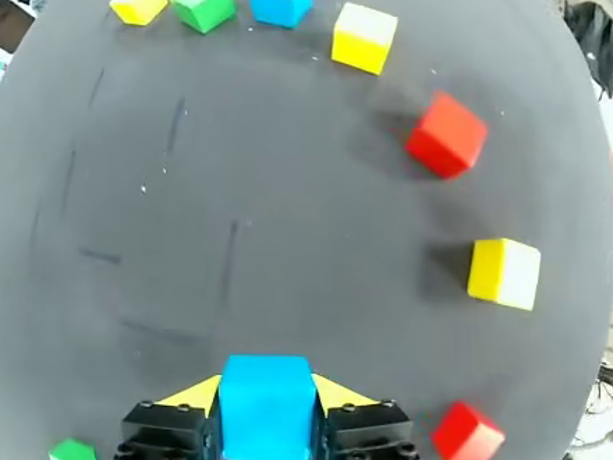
For this image, determine the depth of the blue cube @ (266, 409). Report lengths in cm. Leave out the unit.
=> 7.9
the depth at the surface at (502, 220) in cm? Leave out the unit.
=> 15.3
Which would the camera see as farther away: the surface at (170, 42) or the surface at (493, 272)?
=> surface at (170, 42)
How far from the camera would you say the surface at (268, 149) is in cm? Leave out the unit.
=> 15.6
Let me know whether the surface at (411, 120) is farther from the camera than 8.7 cm. Write 1 for yes and 0 for no.
=> 1
For this image, determine the depth of the surface at (381, 166). Report lengths in cm. Leave out the unit.
=> 15.5
